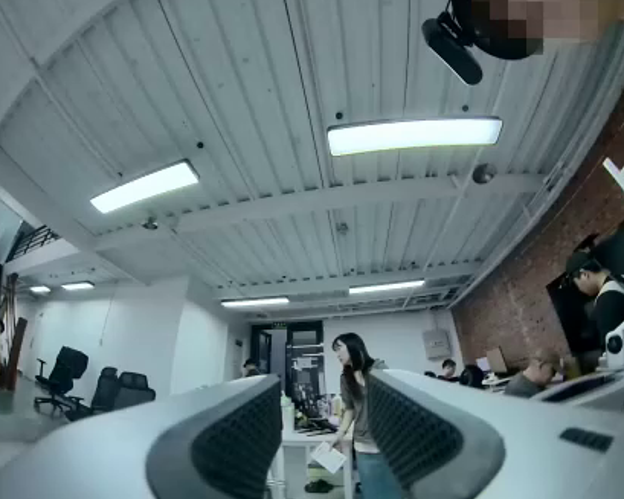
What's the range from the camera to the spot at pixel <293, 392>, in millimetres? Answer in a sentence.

From the viewpoint of this photo, the spot at pixel <293, 392> is 1782 millimetres away.

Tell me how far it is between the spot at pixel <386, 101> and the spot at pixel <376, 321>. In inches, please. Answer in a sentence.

The distance of the spot at pixel <386, 101> from the spot at pixel <376, 321> is about 161.5 inches.

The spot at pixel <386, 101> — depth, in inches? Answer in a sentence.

The camera sees the spot at pixel <386, 101> at a depth of 61.5 inches.

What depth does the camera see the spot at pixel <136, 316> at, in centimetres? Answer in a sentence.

The distance from the camera to the spot at pixel <136, 316> is 332.2 centimetres.

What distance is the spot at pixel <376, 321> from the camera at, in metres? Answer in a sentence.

In this image, the depth of the spot at pixel <376, 321> is roughly 4.584 metres.

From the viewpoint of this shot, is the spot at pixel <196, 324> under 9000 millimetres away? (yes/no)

Yes

